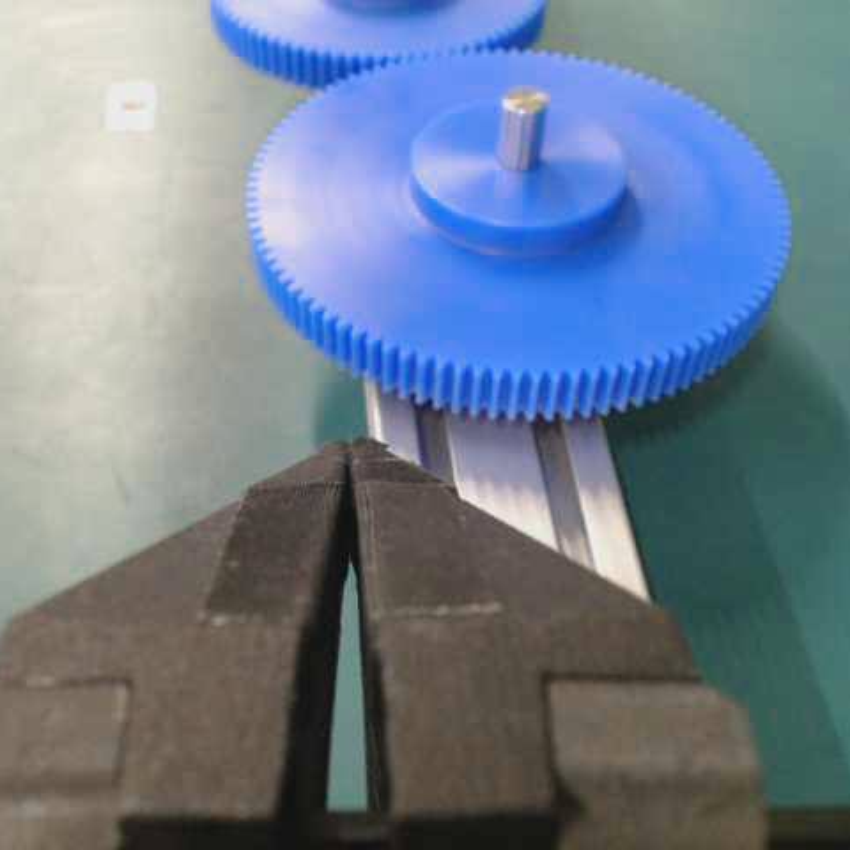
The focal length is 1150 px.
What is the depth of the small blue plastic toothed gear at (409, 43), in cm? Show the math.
Physical span ≈ 10.6 cm
Endpoints: (225, 43), (530, 43)
Span in pixels = 530 - 225 = 305 px
Depth = focal length × physical span / span in pixels = 1150 × 10.6 / 305 = 40.0 cm
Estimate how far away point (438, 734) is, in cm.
7.8
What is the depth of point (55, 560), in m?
0.310
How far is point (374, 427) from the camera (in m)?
0.304
